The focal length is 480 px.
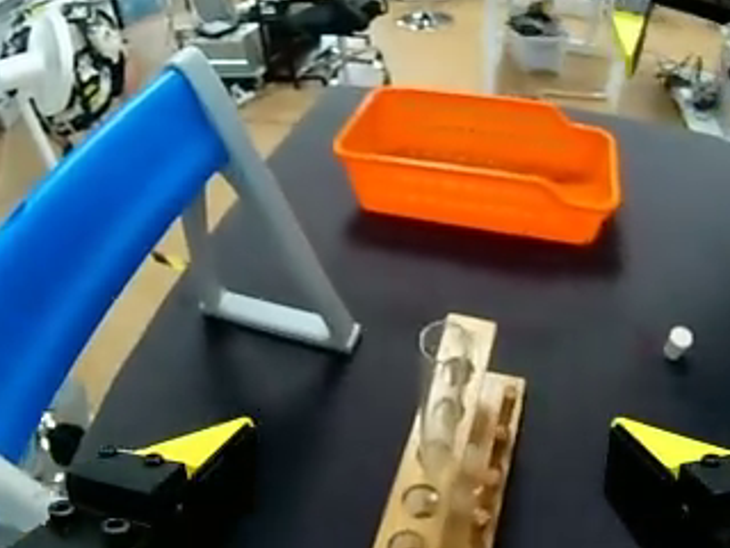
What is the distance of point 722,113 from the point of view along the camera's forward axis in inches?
65.28

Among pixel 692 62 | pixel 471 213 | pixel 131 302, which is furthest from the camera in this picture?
pixel 692 62

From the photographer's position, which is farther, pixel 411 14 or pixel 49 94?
pixel 411 14

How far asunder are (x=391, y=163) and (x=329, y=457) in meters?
0.280

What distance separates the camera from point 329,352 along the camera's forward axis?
43.2 cm

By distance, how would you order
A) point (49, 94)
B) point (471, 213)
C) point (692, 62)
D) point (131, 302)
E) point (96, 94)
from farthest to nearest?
point (692, 62) > point (96, 94) > point (131, 302) > point (49, 94) > point (471, 213)

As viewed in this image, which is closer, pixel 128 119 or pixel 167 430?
pixel 128 119

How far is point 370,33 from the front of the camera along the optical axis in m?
2.864

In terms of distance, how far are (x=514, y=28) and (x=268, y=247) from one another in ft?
7.293

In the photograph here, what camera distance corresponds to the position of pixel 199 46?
2434 mm

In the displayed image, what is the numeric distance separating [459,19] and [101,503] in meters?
3.412

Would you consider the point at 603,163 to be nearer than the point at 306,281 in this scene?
No

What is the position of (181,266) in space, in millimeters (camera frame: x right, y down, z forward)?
(-667, -23, 1670)

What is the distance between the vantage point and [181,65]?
25.3 cm

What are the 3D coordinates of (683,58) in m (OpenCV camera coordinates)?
(2.049, -1.416, 2.439)

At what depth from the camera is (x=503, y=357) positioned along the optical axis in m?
0.406

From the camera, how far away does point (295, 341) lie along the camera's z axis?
445 millimetres

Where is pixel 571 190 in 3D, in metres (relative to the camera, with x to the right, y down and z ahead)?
(0.244, -0.098, 0.533)

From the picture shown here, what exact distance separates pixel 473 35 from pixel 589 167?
260.4cm

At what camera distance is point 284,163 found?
0.635 metres

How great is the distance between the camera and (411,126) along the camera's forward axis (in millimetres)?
589

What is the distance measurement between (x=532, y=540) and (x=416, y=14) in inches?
128.18

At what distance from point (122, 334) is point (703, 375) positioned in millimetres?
1607
